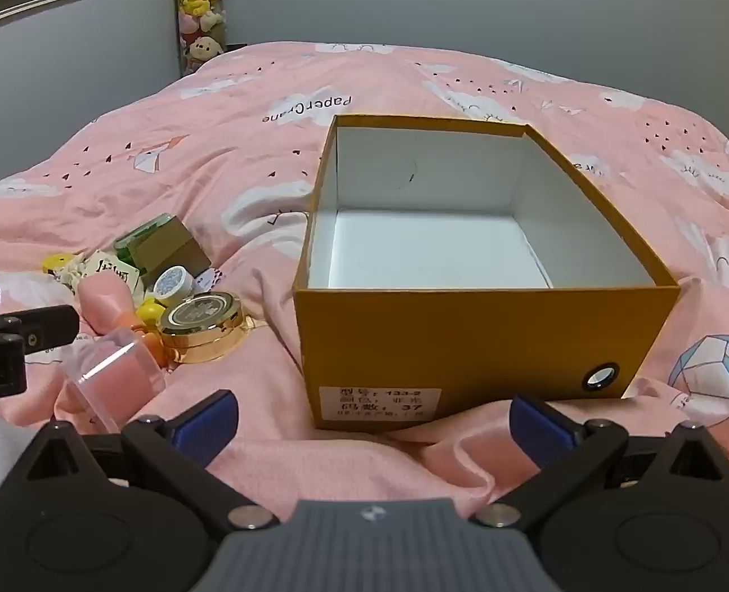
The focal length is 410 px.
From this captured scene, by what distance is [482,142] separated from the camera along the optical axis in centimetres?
44.6

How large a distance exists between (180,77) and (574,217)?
2.47 m

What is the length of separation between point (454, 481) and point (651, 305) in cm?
15.3

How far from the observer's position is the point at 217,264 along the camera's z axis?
446 millimetres

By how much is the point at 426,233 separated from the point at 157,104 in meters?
0.72

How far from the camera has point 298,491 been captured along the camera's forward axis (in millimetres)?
205

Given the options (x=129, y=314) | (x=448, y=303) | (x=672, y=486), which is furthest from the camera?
(x=129, y=314)

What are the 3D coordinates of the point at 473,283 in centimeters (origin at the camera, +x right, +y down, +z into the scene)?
(10.5, -1.2, 40.0)

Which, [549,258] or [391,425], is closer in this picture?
[391,425]

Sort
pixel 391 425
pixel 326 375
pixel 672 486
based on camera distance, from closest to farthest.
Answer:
pixel 672 486, pixel 326 375, pixel 391 425

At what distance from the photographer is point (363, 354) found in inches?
8.83

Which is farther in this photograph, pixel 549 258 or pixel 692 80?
pixel 692 80

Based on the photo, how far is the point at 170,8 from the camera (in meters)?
1.74

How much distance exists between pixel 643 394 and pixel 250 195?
17.66 inches

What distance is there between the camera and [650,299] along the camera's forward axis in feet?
0.68

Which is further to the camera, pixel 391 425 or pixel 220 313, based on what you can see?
pixel 220 313

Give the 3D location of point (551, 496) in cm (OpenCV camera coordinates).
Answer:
(3.1, 3.3, 5.9)

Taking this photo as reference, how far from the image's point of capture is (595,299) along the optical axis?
0.674ft

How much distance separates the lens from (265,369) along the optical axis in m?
0.30

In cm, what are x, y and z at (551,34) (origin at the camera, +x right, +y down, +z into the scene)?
(98.2, -139.0, 176.2)

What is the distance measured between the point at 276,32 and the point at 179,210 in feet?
6.76

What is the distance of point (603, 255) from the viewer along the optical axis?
0.29 meters

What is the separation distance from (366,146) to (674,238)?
1.160 ft
